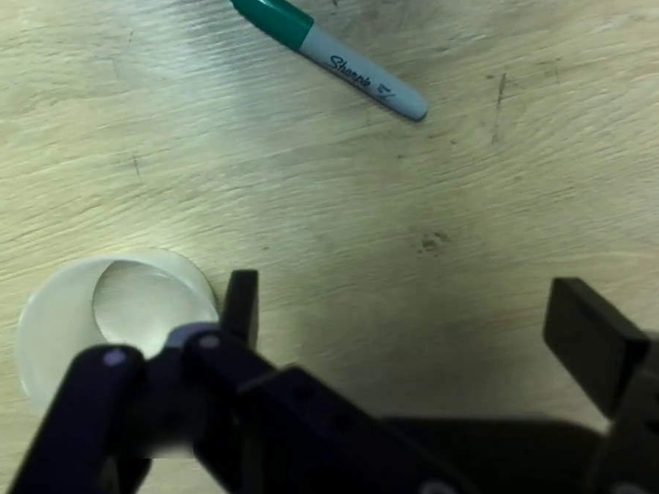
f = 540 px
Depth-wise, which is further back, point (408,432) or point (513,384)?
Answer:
point (513,384)
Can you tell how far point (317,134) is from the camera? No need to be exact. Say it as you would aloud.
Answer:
thirty-five centimetres
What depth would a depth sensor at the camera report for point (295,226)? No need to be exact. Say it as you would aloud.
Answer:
thirty-six centimetres
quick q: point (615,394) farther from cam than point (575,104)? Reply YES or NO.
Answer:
NO
